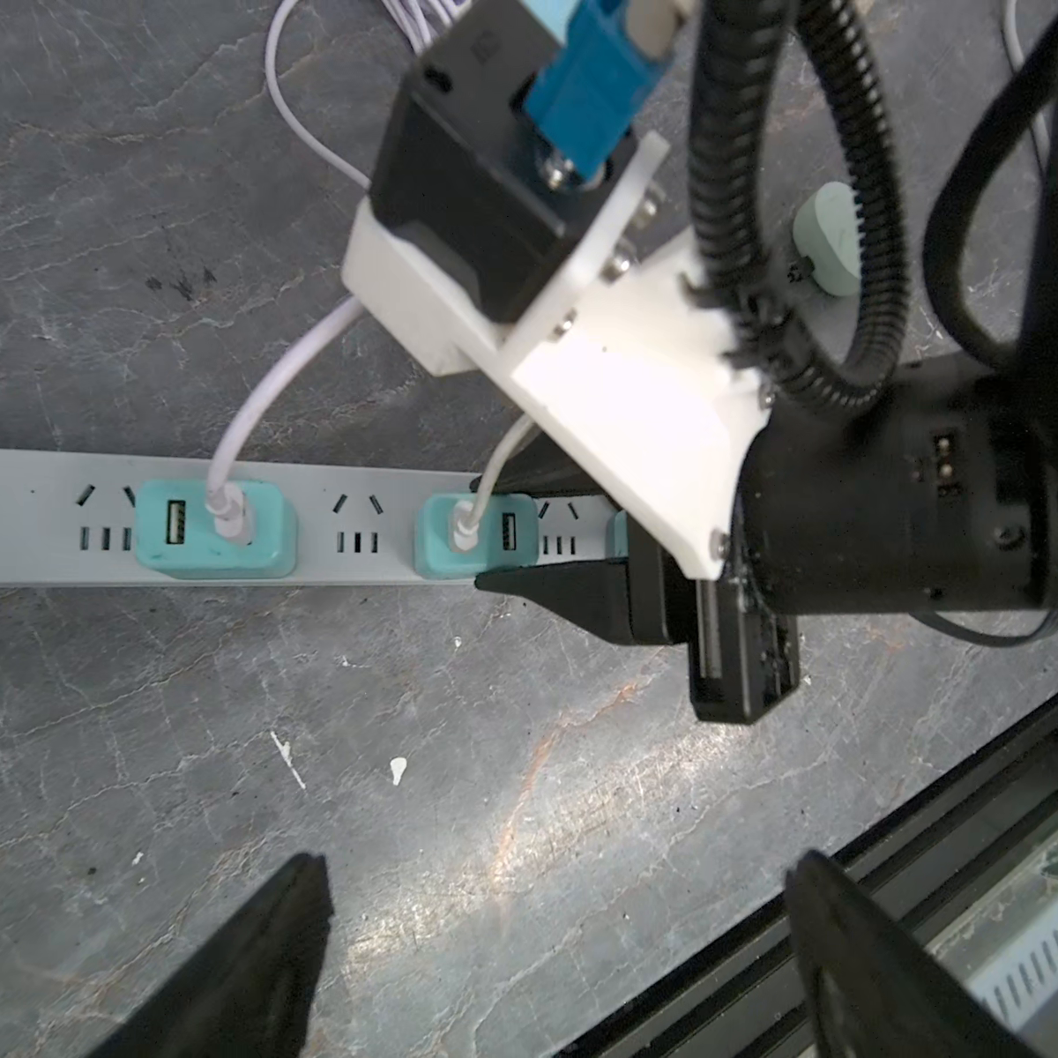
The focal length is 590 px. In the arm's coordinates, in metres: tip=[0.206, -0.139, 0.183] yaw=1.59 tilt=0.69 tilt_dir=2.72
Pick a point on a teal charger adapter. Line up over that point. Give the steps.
Teal charger adapter: at (180, 545)
Spot straight below the gripper: (422, 714)
Error right in the picture ≈ -0.083 m
Error up in the picture ≈ 0.060 m
Picture right, in the arm's axes = (cos(yaw), sin(yaw)) = (cos(1.59), sin(1.59)) = (-0.019, 1.000)
Picture up, in the arm's axes = (-sin(yaw), cos(yaw)) = (-1.000, -0.019)
Move = error right × picture right + error up × picture up = -0.083 × (-0.019, 1.000) + 0.060 × (-1.000, -0.019) = (-0.058, -0.084) m
Goal = tip + move = (0.206, -0.139) + (-0.058, -0.084) = (0.148, -0.223) m
Length of the move = √((-0.058)² + (-0.084)²) = 0.102 m
Lined up before the move (within 0.02 m)? 0.102 ≥ 0.02, so no
